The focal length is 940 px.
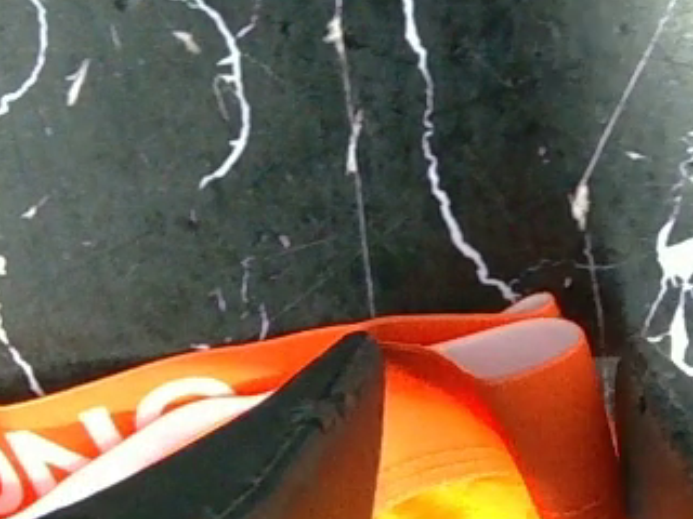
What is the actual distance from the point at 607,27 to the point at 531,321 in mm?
44

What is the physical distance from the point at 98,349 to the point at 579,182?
8.2 centimetres

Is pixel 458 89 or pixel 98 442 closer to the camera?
pixel 458 89

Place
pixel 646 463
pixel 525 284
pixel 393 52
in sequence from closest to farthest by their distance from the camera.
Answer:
pixel 646 463 → pixel 393 52 → pixel 525 284

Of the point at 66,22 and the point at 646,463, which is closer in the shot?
the point at 646,463

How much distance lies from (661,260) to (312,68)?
0.06 m

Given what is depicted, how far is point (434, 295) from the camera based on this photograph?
0.15 m

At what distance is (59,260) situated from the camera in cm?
14.9

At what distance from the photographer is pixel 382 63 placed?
0.12 meters

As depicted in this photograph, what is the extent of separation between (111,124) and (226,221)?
0.068 ft

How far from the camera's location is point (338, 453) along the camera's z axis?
0.341 ft

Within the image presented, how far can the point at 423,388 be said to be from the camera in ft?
0.46

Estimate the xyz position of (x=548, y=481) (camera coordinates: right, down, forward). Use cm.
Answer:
(2.9, 3.2, 13.1)

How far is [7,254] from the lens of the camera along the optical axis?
0.489 ft

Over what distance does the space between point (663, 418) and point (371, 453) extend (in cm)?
4.1

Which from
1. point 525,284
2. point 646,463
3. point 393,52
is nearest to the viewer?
point 646,463

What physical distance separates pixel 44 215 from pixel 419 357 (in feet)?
0.19

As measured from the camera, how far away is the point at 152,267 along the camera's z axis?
14.8cm

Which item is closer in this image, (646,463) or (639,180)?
(646,463)

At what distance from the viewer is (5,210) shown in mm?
144

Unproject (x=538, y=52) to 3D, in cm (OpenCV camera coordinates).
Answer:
(2.5, -2.7, 12.0)

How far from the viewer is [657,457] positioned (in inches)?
3.54

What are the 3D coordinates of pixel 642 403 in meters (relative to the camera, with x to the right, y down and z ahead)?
(0.035, 0.017, 0.109)
